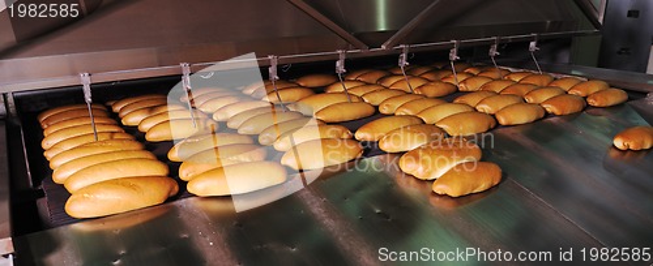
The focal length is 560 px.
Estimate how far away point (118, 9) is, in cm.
162.0
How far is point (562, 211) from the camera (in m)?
1.292
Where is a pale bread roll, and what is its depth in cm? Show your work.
Position in the image: (120, 196)
Edge pixels: (65, 206), (176, 185)
Apparent size = sqrt((176 - 65)^2 + (206 - 185)^2) = 113 px
Actual size ≈ 25.0 cm
Depth = focal length * actual size / apparent size = 560 * 25.0 / 113 = 123.9 cm
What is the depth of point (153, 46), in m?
1.626
